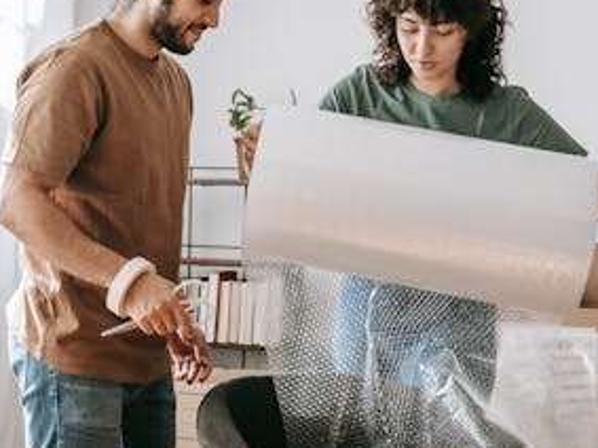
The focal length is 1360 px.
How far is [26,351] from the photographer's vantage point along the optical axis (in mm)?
1907

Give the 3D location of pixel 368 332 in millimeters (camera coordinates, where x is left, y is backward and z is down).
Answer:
(-104, -2127, 166)

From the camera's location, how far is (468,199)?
1892 mm

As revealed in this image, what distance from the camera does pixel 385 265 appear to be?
1913 millimetres

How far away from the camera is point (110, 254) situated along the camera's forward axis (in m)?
1.74

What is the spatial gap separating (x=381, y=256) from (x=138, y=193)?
35 centimetres

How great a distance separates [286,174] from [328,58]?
2.61 meters

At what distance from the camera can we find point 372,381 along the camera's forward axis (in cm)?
216

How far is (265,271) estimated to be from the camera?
81.1 inches

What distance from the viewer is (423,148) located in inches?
74.0

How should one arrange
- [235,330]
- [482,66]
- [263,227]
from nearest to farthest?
[263,227] < [482,66] < [235,330]

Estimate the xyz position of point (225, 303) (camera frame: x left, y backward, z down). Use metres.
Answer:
(0.22, -4.02, 0.23)

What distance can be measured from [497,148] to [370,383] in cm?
45

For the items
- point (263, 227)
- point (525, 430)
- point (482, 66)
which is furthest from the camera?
point (525, 430)

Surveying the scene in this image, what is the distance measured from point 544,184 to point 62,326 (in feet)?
2.25

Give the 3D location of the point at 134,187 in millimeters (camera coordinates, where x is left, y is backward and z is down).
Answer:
(229, -1891, -51)

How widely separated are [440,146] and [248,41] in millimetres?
2663

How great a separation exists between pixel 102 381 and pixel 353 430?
0.49 m

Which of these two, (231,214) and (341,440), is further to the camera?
(231,214)

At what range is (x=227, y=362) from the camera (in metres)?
4.37

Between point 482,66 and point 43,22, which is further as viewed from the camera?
point 43,22

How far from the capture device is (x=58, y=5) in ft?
12.9

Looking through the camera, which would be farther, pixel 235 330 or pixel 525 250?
pixel 235 330
